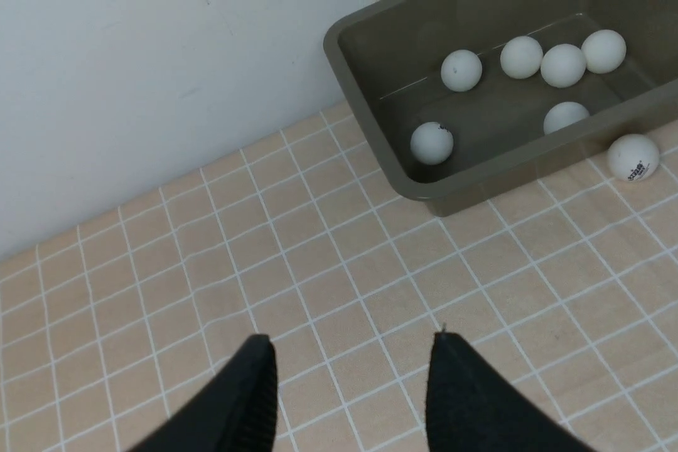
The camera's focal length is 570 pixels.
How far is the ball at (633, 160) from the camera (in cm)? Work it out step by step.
True size ≈ 3.8 cm
Edge pixels: (633, 134), (633, 181)
Size in pixels = 181 - 134 = 47 px
Depth = focal length * true size / size in pixels = 570 * 3.8 / 47 = 46.1 cm
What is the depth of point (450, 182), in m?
0.427
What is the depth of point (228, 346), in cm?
50.0
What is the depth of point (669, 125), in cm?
51.4
